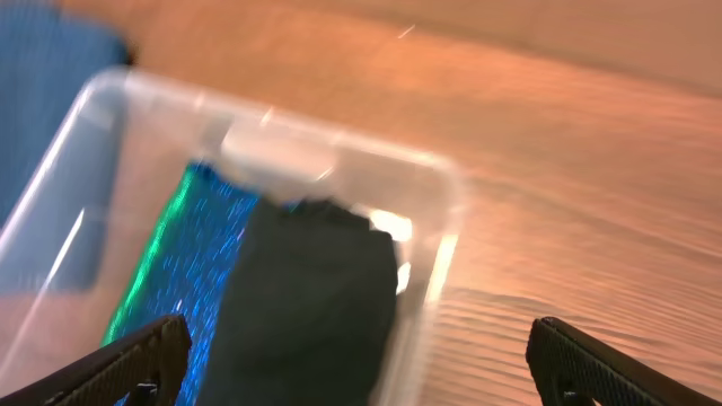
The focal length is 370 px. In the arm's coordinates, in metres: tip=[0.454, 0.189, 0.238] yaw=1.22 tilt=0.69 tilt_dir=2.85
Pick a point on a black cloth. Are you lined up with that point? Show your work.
Black cloth: at (309, 294)
Going straight down, the gripper lands at: (370, 313)
Offset right in the picture ≈ -0.043 m
Offset up in the picture ≈ 0.013 m
Picture right, in the arm's axes = (cos(yaw), sin(yaw)) = (cos(1.22), sin(1.22)) = (0.344, 0.939)
Picture up, in the arm's axes = (-sin(yaw), cos(yaw)) = (-0.939, 0.344)
Move = offset right * picture right + offset up * picture up = -0.043 * (0.344, 0.939) + 0.013 * (-0.939, 0.344) = (-0.027, -0.036) m
Goal = tip + move = (0.454, 0.189) + (-0.027, -0.036) = (0.427, 0.153) m
Distance to move = sqrt((-0.027)^2 + (-0.036)^2) = 0.045 m
Lined up (within 0.02 m)? 0.045 >= 0.02, so no
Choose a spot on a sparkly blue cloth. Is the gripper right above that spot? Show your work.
Sparkly blue cloth: at (188, 257)
Going straight down, the gripper lands at: (370, 313)
Offset right in the picture ≈ -0.165 m
Offset up in the picture ≈ 0.045 m
Picture right, in the arm's axes = (cos(yaw), sin(yaw)) = (cos(1.22), sin(1.22)) = (0.344, 0.939)
Picture up, in the arm's axes = (-sin(yaw), cos(yaw)) = (-0.939, 0.344)
Move = offset right * picture right + offset up * picture up = -0.165 * (0.344, 0.939) + 0.045 * (-0.939, 0.344) = (-0.099, -0.139) m
Goal = tip + move = (0.454, 0.189) + (-0.099, -0.139) = (0.355, 0.050) m
Distance to move = sqrt((-0.099)^2 + (-0.139)^2) = 0.171 m
Lined up (within 0.02 m)? 0.171 >= 0.02, so no
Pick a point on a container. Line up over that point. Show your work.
Container: at (124, 111)
Going straight down, the gripper lands at: (370, 313)
Offset right in the picture ≈ -0.185 m
Offset up in the picture ≈ 0.146 m
Picture right, in the arm's axes = (cos(yaw), sin(yaw)) = (cos(1.22), sin(1.22)) = (0.344, 0.939)
Picture up, in the arm's axes = (-sin(yaw), cos(yaw)) = (-0.939, 0.344)
Move = offset right * picture right + offset up * picture up = -0.185 * (0.344, 0.939) + 0.146 * (-0.939, 0.344) = (-0.201, -0.123) m
Goal = tip + move = (0.454, 0.189) + (-0.201, -0.123) = (0.253, 0.066) m
Distance to move = sqrt((-0.201)^2 + (-0.123)^2) = 0.236 m
Lined up before moving (within 0.02 m)? 0.236 >= 0.02, so no
